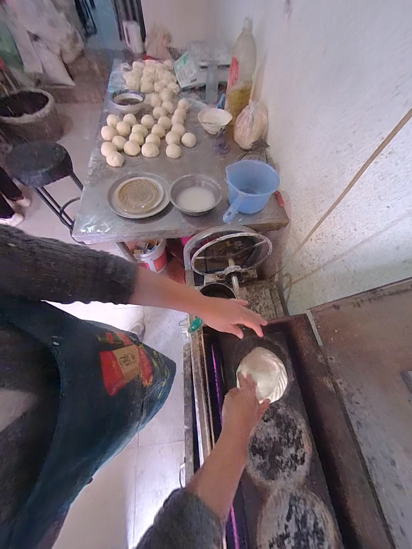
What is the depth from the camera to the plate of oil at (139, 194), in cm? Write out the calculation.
Opposite edges: (108, 196), (169, 196)
Physical size parallel to the image plane ≈ 23.4 cm
Apparent size = 169 − 108 = 61 px
Focal length ≈ 180 px
Distance from the camera = focal length × physical size ÷ apparent size = 180 × 23.4 ÷ 61 = 69.0 cm
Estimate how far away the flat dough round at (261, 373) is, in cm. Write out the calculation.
Opposite edges: (259, 347), (259, 403)
Physical size parallel to the image plane ≈ 14.3 cm
Apparent size = 403 − 347 = 56 px
Distance from the camera = focal length × physical size ÷ apparent size = 180 × 14.3 ÷ 56 = 46.0 cm
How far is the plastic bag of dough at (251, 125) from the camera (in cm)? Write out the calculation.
Opposite edges: (251, 101), (251, 149)
Physical size parallel to the image plane ≈ 21.1 cm
Apparent size = 149 − 101 = 48 px
Distance from the camera = focal length × physical size ÷ apparent size = 180 × 21.1 ÷ 48 = 79.1 cm
